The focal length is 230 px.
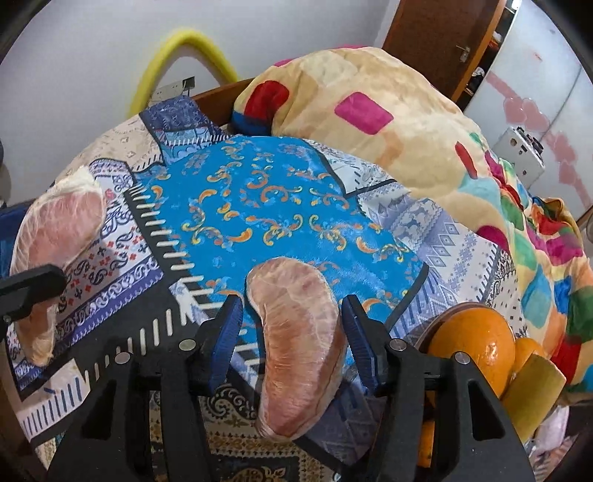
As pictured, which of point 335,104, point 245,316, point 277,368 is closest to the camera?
point 277,368

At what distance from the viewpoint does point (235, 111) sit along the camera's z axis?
1.513ft

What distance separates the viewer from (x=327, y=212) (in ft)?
0.534

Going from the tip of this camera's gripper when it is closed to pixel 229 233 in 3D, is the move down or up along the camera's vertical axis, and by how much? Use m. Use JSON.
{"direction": "up", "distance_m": 0.045}

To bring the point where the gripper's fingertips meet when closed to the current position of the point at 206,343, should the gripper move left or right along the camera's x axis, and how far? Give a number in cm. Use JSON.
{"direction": "left", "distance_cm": 3.1}

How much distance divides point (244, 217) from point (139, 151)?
0.281 meters

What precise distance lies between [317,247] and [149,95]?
1066 mm

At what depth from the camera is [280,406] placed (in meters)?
0.086

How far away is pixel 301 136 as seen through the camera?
381 mm

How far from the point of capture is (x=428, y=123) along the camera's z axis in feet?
1.141

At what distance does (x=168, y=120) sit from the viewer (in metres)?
0.336

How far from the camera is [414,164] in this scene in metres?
0.304

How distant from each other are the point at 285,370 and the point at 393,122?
1.314 ft

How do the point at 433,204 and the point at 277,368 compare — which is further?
the point at 433,204

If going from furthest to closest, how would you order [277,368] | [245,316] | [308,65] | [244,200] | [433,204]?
[308,65] > [433,204] > [244,200] > [245,316] > [277,368]

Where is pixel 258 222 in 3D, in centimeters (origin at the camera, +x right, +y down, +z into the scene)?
(-2.1, -1.6, 15.4)

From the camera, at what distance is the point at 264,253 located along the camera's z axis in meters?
0.144

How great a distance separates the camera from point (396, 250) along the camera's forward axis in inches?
6.28

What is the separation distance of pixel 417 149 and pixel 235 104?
409mm

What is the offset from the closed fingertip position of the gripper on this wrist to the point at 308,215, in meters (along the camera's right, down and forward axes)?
(0.012, -0.058, 0.031)

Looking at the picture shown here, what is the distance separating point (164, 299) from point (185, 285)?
0.016 m

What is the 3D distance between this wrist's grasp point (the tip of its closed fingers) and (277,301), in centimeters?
1.8

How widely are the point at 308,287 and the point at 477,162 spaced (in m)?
0.561

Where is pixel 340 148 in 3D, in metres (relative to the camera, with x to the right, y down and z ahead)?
(0.080, -0.154, 0.335)

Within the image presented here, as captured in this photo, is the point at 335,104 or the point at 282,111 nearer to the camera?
the point at 335,104

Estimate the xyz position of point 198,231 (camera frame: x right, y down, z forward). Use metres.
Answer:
(-0.061, -0.010, 0.144)

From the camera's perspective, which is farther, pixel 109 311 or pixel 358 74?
pixel 358 74
